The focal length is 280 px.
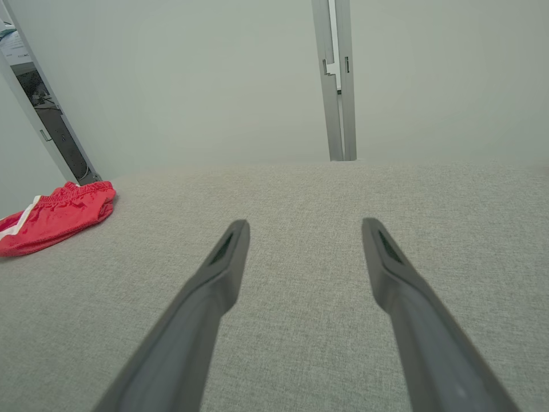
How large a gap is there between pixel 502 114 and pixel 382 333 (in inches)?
25.83

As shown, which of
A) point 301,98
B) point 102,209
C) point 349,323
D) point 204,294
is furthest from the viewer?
point 301,98

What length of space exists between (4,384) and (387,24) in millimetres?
807

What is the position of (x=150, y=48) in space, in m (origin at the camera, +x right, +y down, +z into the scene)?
(-0.355, -0.449, 0.820)

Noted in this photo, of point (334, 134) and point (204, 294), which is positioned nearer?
point (204, 294)

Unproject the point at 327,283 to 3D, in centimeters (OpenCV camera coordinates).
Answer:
(4.7, 6.8, 24.4)

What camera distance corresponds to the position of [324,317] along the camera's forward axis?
0.220 meters

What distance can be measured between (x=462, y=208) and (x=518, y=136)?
1.639 feet

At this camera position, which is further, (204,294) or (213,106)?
(213,106)

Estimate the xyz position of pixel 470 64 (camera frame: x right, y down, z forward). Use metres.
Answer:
(0.420, -0.303, 0.565)

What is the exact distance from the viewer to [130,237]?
0.383 metres

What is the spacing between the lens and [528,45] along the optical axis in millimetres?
508

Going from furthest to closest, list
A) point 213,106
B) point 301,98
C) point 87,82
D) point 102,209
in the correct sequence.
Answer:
point 87,82, point 213,106, point 301,98, point 102,209

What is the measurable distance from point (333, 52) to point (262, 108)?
23.9cm

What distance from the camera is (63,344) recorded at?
0.875 feet

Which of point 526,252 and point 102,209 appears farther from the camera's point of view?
point 102,209

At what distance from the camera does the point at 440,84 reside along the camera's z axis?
607 mm

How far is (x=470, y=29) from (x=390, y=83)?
0.181 meters

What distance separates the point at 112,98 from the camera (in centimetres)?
96.7

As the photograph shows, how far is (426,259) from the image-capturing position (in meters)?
0.241

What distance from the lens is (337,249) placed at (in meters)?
0.275

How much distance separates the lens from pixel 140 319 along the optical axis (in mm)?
265

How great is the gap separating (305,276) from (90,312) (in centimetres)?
21.8
